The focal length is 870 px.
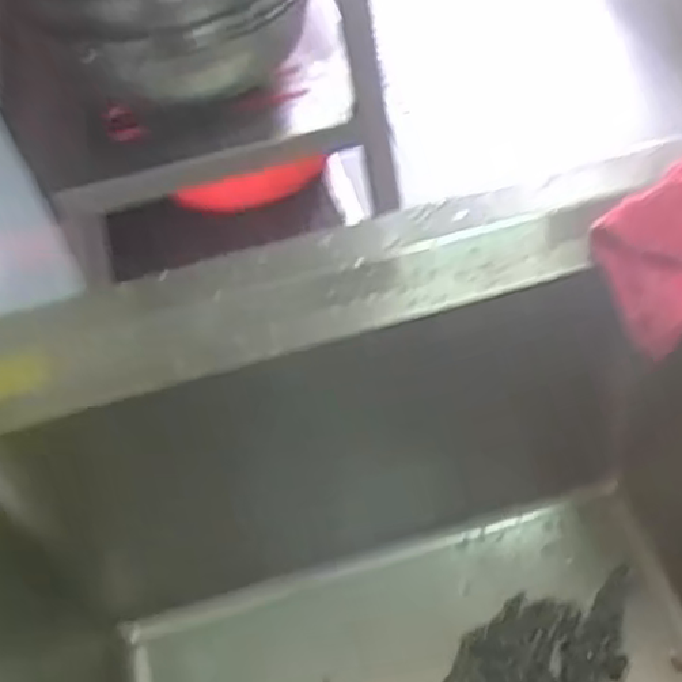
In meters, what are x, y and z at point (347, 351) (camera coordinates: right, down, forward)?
(0.006, 0.009, 0.643)

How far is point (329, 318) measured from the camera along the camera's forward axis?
65.4cm

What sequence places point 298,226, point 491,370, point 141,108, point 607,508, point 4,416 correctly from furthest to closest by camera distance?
point 298,226 > point 141,108 > point 607,508 > point 491,370 > point 4,416

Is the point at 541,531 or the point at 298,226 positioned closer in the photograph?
the point at 541,531

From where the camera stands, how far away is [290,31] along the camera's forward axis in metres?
1.20

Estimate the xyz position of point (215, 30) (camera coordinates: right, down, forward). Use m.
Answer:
(-0.135, -0.343, 1.087)

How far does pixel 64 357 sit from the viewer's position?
0.65 metres

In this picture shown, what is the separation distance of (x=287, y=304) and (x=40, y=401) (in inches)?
7.23

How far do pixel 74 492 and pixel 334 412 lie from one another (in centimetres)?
20.9

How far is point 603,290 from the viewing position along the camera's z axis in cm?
66.1

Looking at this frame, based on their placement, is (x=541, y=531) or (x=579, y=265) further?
(x=541, y=531)

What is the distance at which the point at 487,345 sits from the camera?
0.68 meters

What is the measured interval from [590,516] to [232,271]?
0.39 m

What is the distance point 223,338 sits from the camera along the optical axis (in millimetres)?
638

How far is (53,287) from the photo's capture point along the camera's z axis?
115.5 centimetres

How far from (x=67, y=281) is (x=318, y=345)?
61.2cm

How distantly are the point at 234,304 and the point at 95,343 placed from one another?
0.328ft

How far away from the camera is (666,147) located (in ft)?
2.31

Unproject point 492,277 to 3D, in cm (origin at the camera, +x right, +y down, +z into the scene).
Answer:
(11.5, -4.6, 65.9)

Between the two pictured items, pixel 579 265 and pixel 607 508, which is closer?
pixel 579 265

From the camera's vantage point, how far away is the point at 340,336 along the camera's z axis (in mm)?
636

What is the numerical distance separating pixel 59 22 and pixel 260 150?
0.803ft

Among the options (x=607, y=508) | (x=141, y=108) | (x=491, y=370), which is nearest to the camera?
(x=491, y=370)
